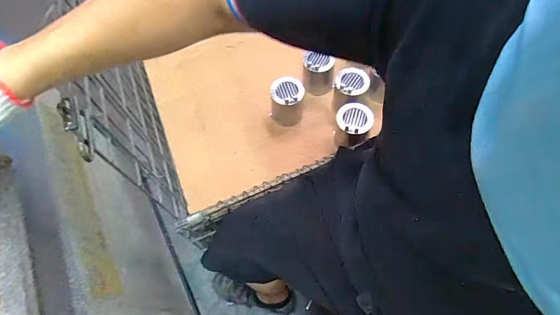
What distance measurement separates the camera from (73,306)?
0.479 metres

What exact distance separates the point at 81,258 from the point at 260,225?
0.302m

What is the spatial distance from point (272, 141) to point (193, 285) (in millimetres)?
601

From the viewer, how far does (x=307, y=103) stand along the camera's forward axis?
986 mm

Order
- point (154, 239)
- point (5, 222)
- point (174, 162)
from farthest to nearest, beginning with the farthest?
point (154, 239) → point (174, 162) → point (5, 222)

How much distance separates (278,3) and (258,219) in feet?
1.413

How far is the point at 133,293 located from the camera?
695 millimetres

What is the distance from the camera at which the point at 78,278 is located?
1.722 feet

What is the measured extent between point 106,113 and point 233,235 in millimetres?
319

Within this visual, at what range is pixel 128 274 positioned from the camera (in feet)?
2.343

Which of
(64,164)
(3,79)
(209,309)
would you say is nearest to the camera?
(3,79)

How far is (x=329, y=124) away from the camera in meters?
0.953

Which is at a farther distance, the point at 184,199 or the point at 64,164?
the point at 184,199

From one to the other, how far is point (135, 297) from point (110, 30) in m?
0.559

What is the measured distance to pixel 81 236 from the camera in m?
0.609

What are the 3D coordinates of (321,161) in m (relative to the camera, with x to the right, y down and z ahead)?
(0.097, 0.008, 0.789)

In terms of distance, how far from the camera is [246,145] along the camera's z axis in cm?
92.0

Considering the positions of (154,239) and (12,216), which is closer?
(12,216)

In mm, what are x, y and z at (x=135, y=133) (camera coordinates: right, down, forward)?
(-296, -50, 693)

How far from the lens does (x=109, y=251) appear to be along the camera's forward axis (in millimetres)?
684

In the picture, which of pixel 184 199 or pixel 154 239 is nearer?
pixel 184 199

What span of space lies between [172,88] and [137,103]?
14.2cm

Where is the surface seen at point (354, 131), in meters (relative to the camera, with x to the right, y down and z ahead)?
(0.177, -0.064, 0.802)
